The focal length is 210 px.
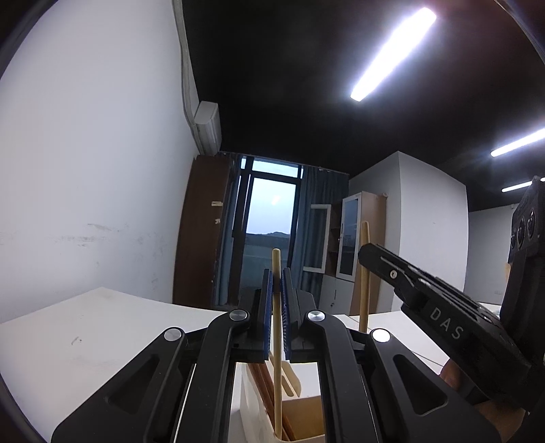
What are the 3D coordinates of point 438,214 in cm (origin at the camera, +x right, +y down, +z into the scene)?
(196.7, -13.5, 196.9)

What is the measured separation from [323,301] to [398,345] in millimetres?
2758

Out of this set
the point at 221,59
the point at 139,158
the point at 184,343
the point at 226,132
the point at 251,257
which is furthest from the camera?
the point at 251,257

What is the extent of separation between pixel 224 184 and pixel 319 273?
173.2cm

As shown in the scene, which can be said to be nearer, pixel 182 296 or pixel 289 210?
pixel 182 296

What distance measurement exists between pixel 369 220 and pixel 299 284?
1366mm

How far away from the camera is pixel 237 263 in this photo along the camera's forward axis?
9.692 feet

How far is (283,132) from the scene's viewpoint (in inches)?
94.66

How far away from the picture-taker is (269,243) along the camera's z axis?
3069 mm

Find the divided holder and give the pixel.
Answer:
(307, 421)

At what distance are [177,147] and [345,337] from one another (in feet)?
6.038

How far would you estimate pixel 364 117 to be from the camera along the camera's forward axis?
1845 millimetres

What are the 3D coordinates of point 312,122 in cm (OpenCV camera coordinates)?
(41.5, -116.0, 213.6)

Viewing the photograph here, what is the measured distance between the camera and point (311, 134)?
237.9cm

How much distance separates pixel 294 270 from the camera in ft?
9.531

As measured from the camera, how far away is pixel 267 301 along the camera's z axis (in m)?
0.091

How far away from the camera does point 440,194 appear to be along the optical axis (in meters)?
2.006

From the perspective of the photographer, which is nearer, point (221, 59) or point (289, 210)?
point (221, 59)
